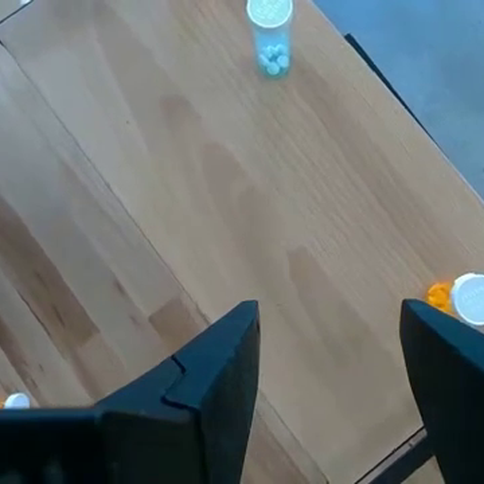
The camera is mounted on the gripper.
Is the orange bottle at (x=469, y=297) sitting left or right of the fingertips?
Right
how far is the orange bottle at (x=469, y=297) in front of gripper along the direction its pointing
11.8 centimetres
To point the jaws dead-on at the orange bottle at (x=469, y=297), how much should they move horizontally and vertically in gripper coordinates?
8.4 centimetres right, 5.6 centimetres down
